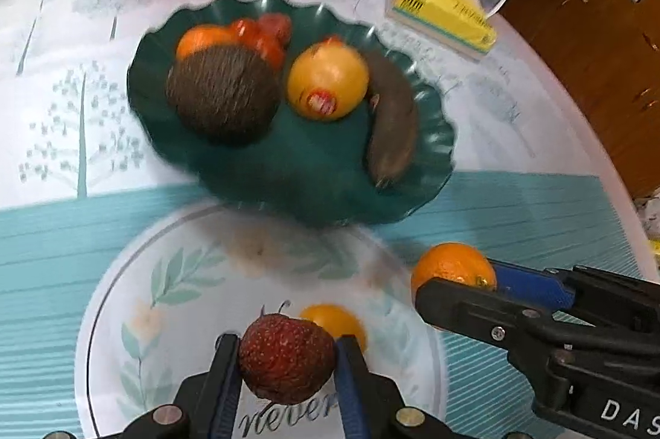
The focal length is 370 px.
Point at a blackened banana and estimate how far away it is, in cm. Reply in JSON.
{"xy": [389, 125], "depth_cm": 23.0}
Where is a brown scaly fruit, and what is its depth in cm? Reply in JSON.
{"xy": [223, 93], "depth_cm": 18.1}
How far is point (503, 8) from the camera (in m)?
1.525
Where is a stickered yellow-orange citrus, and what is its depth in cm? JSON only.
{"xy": [328, 81], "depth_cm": 21.6}
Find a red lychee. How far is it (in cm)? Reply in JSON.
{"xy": [287, 358], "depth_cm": 10.8}
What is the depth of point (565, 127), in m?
0.396
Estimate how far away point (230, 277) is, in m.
0.196
